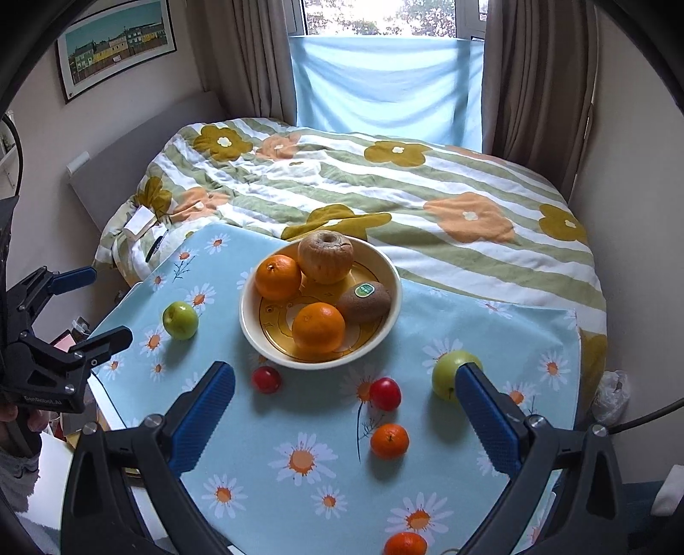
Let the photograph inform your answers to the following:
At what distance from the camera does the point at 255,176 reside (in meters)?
1.001

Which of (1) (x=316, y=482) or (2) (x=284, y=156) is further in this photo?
(2) (x=284, y=156)

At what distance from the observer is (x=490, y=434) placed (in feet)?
0.235

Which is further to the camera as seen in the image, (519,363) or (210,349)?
(210,349)

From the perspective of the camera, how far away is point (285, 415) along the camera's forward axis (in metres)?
0.259

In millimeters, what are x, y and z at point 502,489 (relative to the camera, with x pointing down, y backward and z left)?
(207, -175, -166)

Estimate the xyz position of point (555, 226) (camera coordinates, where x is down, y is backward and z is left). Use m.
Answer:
(-0.219, -0.646, -0.713)

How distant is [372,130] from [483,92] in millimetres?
703

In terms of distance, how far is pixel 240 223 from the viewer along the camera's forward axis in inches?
32.02

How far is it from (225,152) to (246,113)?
0.517 meters

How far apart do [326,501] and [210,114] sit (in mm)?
1860

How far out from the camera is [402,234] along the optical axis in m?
0.654

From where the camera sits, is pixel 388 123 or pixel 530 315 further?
pixel 388 123

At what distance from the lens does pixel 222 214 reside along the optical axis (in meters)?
0.860

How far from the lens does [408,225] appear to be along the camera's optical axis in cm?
66.9

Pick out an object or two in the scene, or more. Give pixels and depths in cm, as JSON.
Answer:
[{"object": "bed", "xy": [449, 184], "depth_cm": 81.6}, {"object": "green apple", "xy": [447, 376], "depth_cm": 23.1}, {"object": "bowl", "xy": [391, 273], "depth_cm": 32.2}, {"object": "daisy tablecloth", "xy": [265, 491], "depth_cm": 20.5}]

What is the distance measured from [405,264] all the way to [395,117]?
1.126m

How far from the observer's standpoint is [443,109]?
1.098 m
